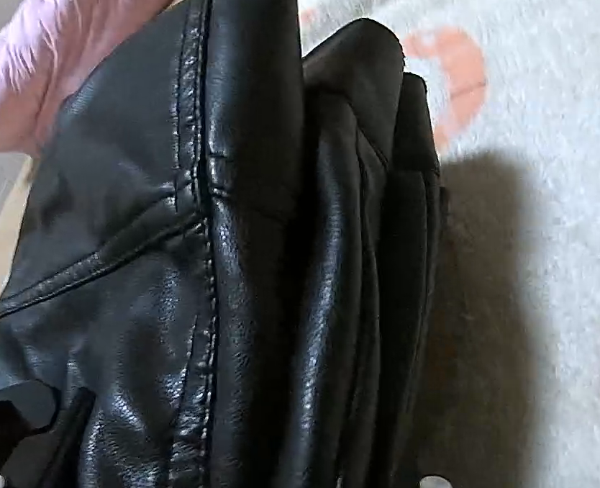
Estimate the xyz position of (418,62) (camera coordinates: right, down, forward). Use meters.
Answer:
(0.070, -0.102, 0.228)

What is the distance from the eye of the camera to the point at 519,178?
0.518 ft

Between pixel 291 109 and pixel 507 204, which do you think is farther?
pixel 507 204

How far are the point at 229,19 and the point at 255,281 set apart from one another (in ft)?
0.210

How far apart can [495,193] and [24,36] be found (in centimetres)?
106.3

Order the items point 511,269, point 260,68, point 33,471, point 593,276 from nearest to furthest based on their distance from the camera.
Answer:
point 33,471 < point 260,68 < point 593,276 < point 511,269

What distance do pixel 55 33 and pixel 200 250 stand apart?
1004mm

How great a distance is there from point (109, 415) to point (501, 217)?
0.480ft

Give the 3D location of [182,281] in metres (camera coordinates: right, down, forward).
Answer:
(-0.024, 0.008, 0.089)

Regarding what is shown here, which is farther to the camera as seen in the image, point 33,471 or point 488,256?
point 488,256

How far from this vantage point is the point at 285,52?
0.099m

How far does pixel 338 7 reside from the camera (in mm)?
304

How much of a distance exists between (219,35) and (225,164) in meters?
0.035

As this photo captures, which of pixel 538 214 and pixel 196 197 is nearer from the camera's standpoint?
pixel 196 197

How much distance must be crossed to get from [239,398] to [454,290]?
0.105m

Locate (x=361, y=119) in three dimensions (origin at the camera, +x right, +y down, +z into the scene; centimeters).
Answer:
(1.7, -3.2, 11.2)

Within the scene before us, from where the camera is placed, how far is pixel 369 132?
11.4 centimetres

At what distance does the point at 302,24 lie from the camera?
336 millimetres

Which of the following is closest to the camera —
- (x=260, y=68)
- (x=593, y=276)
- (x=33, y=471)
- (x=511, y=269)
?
(x=33, y=471)

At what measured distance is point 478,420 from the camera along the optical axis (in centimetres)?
12.5

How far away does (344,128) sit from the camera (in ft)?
0.333

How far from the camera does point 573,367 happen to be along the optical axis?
11.3 cm

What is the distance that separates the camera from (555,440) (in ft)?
0.345
